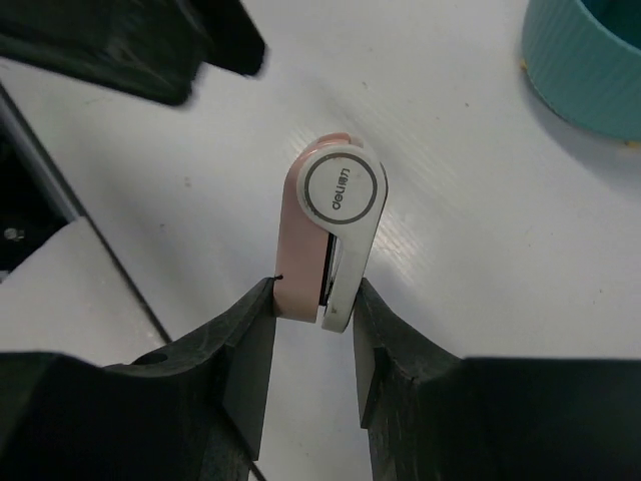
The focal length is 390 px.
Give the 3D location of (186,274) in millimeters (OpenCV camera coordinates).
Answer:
(-110, 28, 301)

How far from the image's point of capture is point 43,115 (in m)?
0.357

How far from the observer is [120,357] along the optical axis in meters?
0.295

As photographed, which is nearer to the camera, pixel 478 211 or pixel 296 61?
pixel 478 211

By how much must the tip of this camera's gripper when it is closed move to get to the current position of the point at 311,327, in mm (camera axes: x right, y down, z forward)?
(-6, 44, 127)

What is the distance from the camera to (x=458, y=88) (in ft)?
0.949

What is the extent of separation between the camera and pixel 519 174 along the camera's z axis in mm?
270

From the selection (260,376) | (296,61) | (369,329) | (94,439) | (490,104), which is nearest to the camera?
(94,439)

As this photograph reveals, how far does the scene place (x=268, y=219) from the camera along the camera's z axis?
29.7 cm

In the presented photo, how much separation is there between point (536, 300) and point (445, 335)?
0.063 metres

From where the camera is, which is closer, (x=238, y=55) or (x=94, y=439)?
(x=94, y=439)

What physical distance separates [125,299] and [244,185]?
128 millimetres

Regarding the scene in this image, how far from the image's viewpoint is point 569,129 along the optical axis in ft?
0.881

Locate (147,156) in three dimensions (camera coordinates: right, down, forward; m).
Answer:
(-0.152, -0.068, 0.328)

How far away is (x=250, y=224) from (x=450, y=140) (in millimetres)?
159

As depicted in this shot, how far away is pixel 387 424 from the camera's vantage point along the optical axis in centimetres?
6.7

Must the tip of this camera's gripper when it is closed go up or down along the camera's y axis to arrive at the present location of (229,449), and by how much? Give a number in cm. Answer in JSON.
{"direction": "down", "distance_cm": 2.7}

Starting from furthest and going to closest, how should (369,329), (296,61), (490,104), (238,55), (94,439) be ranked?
(296,61) → (490,104) → (238,55) → (369,329) → (94,439)

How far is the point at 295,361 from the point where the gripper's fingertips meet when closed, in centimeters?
14.3

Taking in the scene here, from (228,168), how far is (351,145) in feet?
0.721

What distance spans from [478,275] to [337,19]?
0.231 metres

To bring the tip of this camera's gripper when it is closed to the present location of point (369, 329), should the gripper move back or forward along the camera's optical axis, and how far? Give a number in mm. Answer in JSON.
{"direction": "back", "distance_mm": 52}

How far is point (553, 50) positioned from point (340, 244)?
18.6 centimetres

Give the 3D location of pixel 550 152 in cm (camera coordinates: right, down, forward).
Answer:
(15.2, -5.8, 26.8)

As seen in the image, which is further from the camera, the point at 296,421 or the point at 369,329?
the point at 296,421

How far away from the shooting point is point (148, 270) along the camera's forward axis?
308mm

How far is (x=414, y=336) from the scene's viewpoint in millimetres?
91
